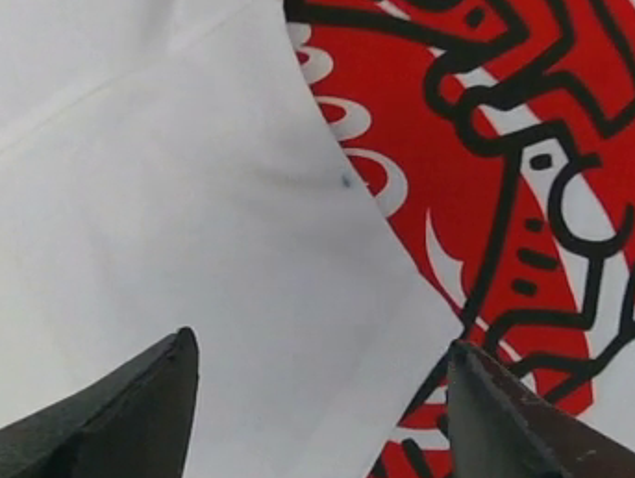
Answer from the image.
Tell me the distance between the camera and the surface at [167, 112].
approx. 262 mm

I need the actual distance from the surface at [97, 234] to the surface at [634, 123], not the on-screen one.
approx. 217 mm

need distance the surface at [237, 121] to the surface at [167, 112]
approx. 25 mm

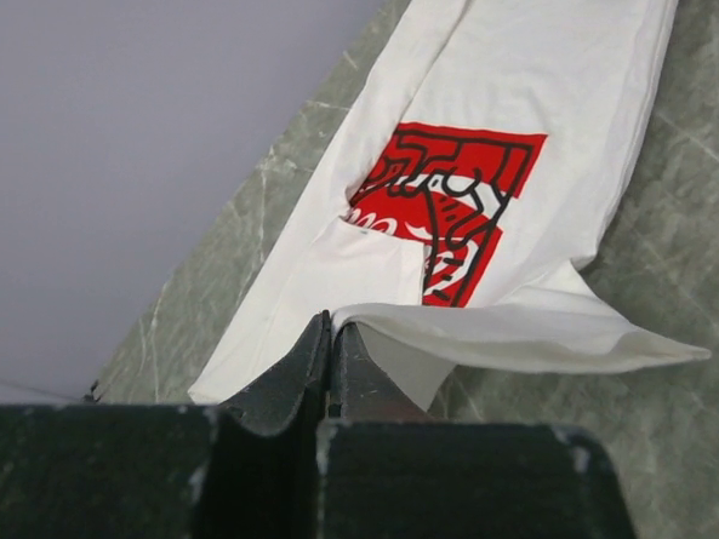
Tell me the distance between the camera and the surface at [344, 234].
approx. 519 mm

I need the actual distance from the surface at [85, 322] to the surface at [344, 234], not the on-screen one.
approx. 445 mm

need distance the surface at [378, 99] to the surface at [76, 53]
approx. 354 mm

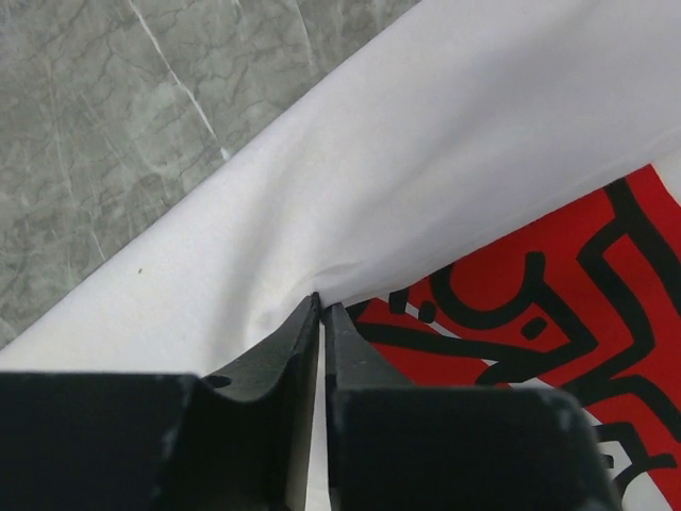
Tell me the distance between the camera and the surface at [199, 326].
approx. 162 mm

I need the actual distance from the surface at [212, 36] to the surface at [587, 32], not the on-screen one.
approx. 126 mm

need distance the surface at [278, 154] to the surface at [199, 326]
approx. 73 mm

